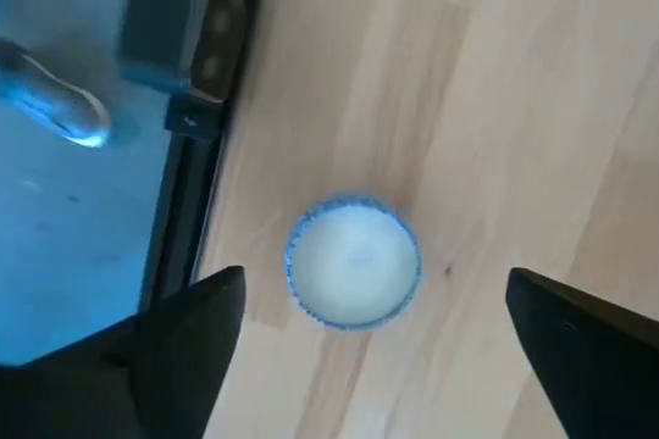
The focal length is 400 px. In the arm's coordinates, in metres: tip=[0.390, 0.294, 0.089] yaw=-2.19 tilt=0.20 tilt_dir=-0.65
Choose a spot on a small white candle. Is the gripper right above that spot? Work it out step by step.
Small white candle: pixel (353, 264)
Spot straight below the gripper: (367, 237)
Gap right in the image ~ -0.006 m
Gap up in the image ~ -0.012 m
Image right, in the arm's axes = (cos(yaw), sin(yaw)) = (cos(-2.19), sin(-2.19)) = (-0.580, -0.814)
Image up, in the arm's axes = (-sin(yaw), cos(yaw)) = (0.814, -0.580)
Move = gap right * image right + gap up * image up = -0.006 * (-0.580, -0.814) + (-0.012) * (0.814, -0.580) = (-0.006, 0.012) m
New position = tip + move = (0.390, 0.294) + (-0.006, 0.012) = (0.384, 0.306) m
Distance to move = sqrt((-0.006)**2 + 0.012**2) = 0.013 m
Lined up (within 0.02 m)? 0.013 < 0.02, so yes
